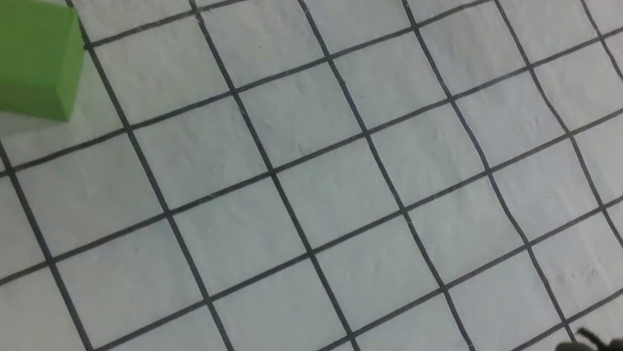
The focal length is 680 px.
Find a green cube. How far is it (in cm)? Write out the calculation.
Location: (22, 54)
Opposite edges: (11, 111), (32, 0)
Span in the image = sqrt((32 - 11)**2 + (111 - 0)**2) = 113 px
Physical span ~ 4.4 cm
Distance from the camera = focal length * physical span / span in the image = 680 * 4.4 / 113 = 26.5 cm
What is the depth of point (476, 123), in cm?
32.5
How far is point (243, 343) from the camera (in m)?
0.28
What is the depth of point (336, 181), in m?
0.30
